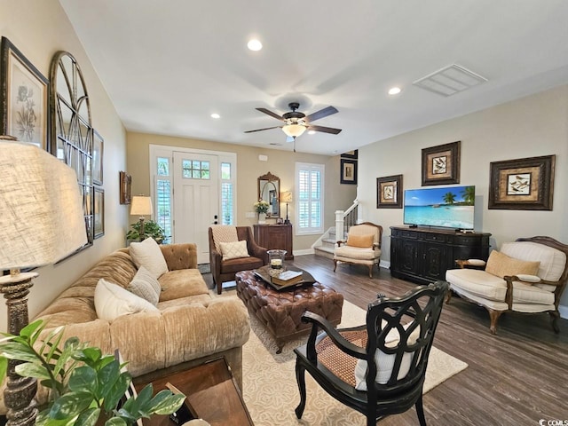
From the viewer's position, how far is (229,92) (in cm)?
293

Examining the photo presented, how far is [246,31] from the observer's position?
1.93 meters

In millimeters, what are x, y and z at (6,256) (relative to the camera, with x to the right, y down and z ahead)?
(-620, 98, 523)

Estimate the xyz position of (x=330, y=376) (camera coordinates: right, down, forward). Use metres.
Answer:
(0.25, 0.89, 1.28)

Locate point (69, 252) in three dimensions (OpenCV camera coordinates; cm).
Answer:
(-59, 11, 65)

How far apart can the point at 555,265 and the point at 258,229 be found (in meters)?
4.60

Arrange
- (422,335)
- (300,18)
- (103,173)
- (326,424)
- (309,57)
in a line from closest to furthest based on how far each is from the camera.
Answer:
(422,335) < (326,424) < (300,18) < (309,57) < (103,173)

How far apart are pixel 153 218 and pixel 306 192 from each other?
375cm

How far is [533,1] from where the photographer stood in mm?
1632

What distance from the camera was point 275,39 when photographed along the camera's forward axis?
2012 millimetres

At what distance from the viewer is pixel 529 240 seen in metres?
2.93

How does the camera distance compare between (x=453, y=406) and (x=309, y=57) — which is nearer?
(x=453, y=406)

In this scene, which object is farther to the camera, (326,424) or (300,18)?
(300,18)

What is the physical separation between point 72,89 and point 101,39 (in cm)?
59

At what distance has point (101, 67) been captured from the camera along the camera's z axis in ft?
8.02

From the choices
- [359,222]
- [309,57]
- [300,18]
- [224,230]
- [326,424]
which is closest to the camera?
[326,424]

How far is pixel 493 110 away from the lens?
11.1ft

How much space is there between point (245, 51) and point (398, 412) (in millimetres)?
2828

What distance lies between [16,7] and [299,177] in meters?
5.46

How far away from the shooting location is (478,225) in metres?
3.57

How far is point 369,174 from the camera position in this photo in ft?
17.8

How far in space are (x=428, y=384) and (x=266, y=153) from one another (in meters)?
5.20

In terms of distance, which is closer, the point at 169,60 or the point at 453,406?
the point at 453,406
